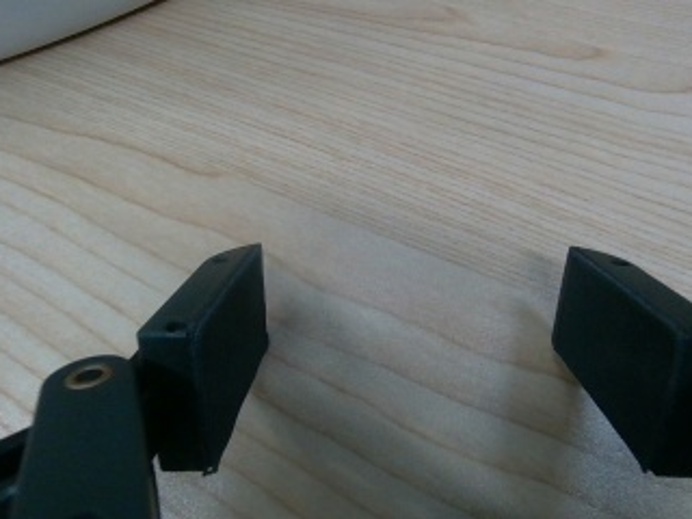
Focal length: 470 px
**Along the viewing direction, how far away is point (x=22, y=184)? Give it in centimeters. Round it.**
15

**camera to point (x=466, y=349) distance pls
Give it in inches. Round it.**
4

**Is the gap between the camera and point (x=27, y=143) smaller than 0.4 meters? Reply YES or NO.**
YES

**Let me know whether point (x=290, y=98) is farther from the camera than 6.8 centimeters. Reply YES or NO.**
YES

